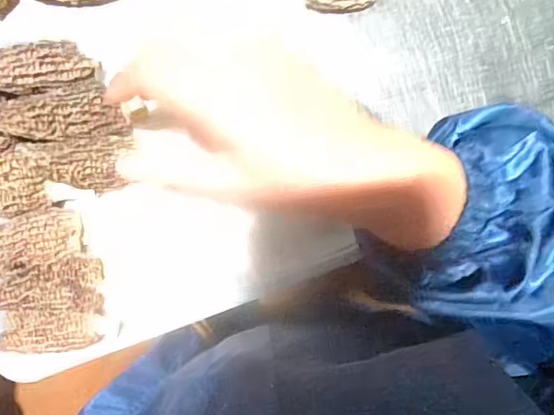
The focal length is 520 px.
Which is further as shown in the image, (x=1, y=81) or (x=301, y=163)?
(x=1, y=81)

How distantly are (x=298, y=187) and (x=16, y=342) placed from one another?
0.613ft

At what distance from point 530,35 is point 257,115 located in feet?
0.867

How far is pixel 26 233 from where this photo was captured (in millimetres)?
301

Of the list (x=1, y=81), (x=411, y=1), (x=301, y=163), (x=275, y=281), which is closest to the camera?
(x=301, y=163)

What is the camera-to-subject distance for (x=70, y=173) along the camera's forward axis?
0.961 feet

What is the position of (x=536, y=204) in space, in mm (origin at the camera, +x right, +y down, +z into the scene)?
(123, -1, 263)

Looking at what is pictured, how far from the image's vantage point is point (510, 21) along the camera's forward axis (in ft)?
1.335

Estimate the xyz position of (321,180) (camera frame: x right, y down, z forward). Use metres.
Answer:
(0.021, -0.013, 0.260)

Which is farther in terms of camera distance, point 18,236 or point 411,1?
point 411,1

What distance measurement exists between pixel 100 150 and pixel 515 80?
0.303 meters

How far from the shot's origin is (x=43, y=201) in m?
0.311

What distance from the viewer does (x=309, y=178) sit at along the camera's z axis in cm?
25.9

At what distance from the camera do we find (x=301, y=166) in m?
0.258

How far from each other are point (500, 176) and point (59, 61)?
0.254 m

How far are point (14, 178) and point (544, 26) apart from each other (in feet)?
1.269

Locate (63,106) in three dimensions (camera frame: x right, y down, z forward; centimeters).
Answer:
(-12.3, -5.8, 29.2)

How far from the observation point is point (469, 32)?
40.2 centimetres

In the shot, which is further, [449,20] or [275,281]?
[449,20]

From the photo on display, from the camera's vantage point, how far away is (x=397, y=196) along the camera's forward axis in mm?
263

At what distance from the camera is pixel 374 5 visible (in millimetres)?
385

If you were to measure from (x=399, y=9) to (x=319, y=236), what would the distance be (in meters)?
0.176

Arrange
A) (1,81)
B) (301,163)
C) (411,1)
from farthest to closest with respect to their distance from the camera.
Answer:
(411,1)
(1,81)
(301,163)
